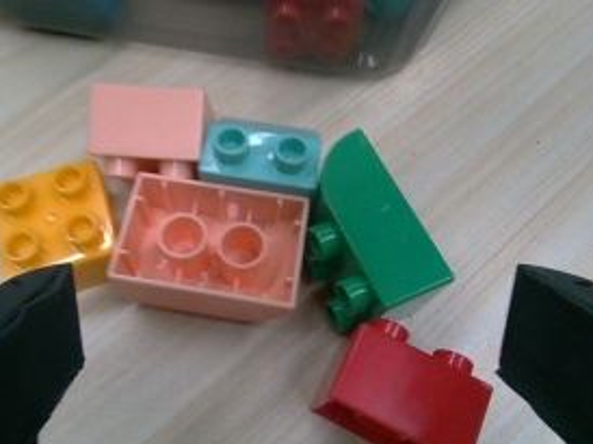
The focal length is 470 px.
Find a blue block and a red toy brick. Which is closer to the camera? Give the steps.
Blue block: pixel (262, 157), depth ≈ 12.7 cm
Red toy brick: pixel (405, 395), depth ≈ 10.2 cm
Compare the depths: 10.2 < 12.7
Answer: red toy brick
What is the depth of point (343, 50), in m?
0.159
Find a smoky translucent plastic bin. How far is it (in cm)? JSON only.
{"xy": [347, 37], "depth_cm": 15.4}
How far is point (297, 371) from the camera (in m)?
0.135
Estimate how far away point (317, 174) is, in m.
0.126
